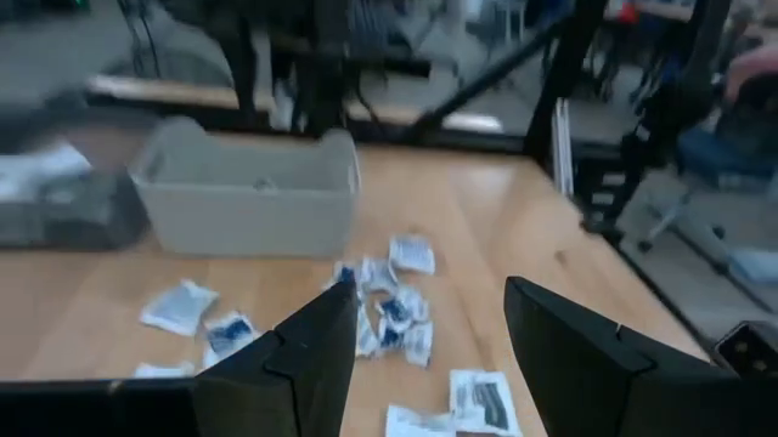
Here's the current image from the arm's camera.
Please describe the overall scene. Several small, mostly white packets lie scattered on a light wooden table, with a grey open-topped bin behind them. Two dark gripper fingers extend into the view from the bottom. The background is blurred and shows dark frame structures and a cluttered floor area.
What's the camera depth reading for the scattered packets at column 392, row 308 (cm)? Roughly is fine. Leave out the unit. 35
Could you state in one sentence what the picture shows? The picture shows a gripper's view of a wooden table with small packets spread across it and a grey bin towards the back.
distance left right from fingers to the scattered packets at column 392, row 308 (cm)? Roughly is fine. left: 1
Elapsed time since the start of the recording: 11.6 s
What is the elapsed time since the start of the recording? The elapsed time is 11.6 seconds.
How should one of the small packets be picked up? Gently, by its edges.
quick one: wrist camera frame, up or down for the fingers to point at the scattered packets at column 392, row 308 down
